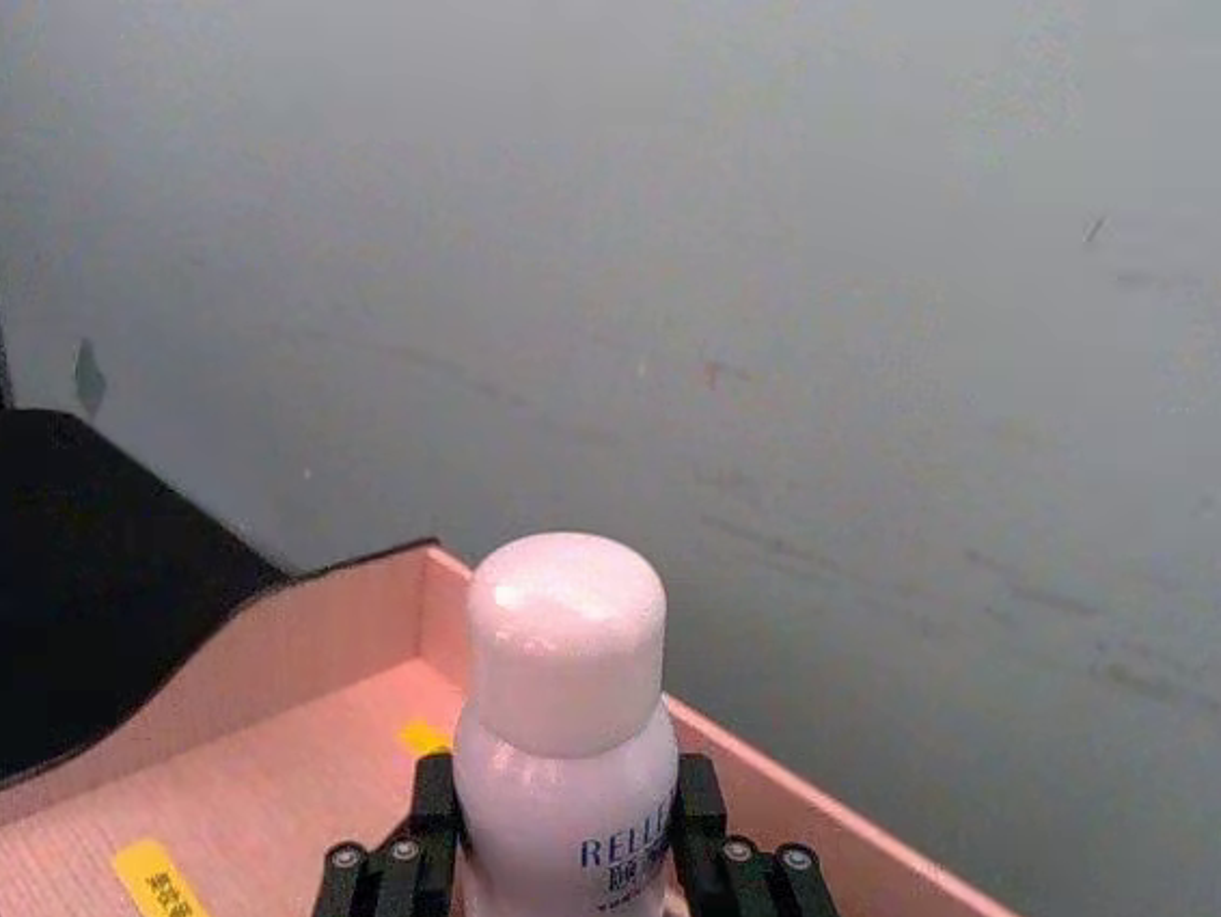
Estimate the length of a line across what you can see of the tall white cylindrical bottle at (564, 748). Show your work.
Actual size ≈ 3.7 cm
Opposite edges: (453, 753), (675, 744)
Apparent size = √((675 - 453)² + (753 - 744)²) = 222 px
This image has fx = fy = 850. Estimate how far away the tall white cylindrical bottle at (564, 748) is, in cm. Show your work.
Distance = focal length · actual size / apparent size = 850 · 3.7 / 222 = 14.2 cm
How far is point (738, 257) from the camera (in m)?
0.30
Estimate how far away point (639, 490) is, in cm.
36.4
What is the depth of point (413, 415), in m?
0.45
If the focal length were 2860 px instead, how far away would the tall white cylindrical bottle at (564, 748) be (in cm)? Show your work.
Distance = focal length · actual size / apparent size = 2860 · 3.7 / 222 = 47.7 cm
